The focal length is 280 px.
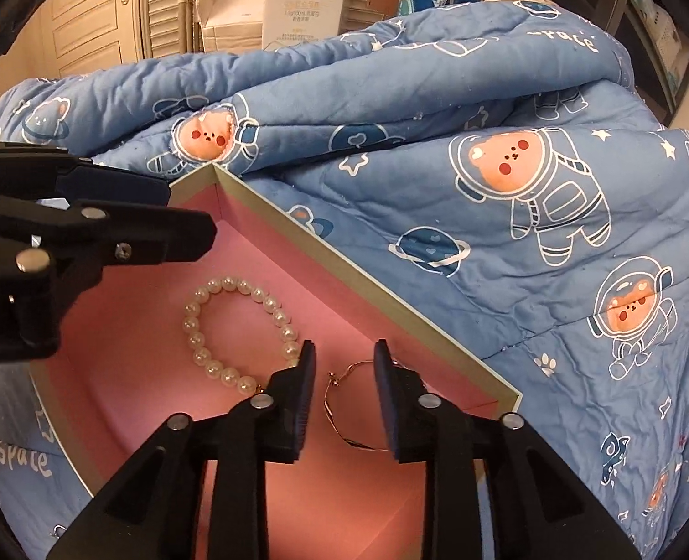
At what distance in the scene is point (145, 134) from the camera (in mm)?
152

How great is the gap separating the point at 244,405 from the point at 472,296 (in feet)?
0.526

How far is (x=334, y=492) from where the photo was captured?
10.8 centimetres

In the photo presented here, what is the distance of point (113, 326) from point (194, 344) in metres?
0.060

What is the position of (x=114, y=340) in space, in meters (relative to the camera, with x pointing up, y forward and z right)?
(-0.036, 0.121, -0.135)

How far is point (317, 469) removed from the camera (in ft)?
0.373

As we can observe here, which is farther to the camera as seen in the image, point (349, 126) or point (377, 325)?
point (349, 126)

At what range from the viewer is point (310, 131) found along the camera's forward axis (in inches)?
6.35

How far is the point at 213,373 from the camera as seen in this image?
12.6cm

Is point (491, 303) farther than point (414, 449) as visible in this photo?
Yes

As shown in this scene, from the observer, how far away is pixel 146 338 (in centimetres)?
12.7

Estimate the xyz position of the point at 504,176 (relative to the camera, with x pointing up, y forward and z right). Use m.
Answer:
(0.059, 0.134, 0.092)

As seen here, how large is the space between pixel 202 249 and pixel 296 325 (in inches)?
2.87

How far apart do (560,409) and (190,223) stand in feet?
0.794

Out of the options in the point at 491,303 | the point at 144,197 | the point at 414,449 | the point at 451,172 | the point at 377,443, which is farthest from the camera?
the point at 491,303

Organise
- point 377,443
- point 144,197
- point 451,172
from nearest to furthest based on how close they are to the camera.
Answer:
point 144,197, point 377,443, point 451,172

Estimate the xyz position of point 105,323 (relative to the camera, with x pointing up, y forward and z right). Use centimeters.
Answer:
(-2.7, 12.3, -14.6)

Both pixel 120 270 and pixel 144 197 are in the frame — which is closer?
pixel 144 197

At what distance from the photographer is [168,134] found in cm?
15.5

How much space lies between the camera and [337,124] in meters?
0.159

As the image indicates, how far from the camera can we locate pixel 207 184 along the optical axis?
14.3cm

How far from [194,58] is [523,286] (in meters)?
0.312

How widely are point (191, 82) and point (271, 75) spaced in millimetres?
63
